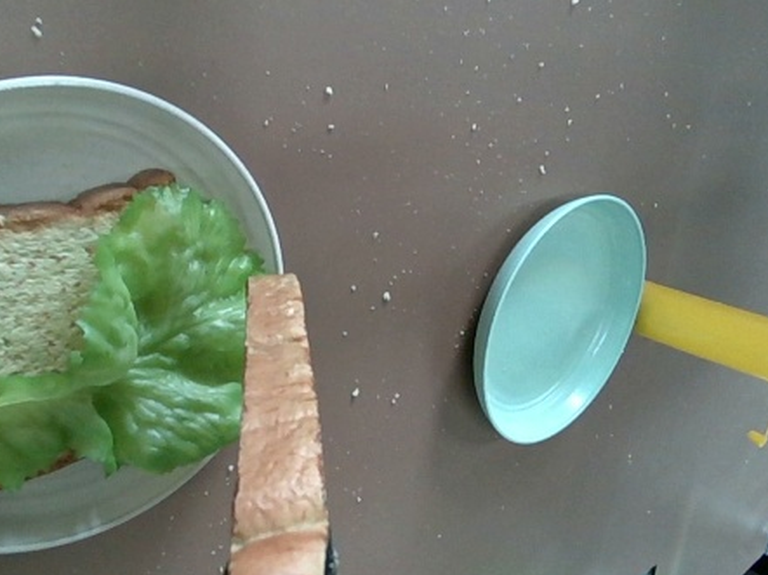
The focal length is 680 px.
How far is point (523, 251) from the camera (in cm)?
46.1
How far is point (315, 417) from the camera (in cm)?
15.2
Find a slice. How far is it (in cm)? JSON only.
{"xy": [280, 520], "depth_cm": 13.2}
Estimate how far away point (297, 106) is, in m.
0.329
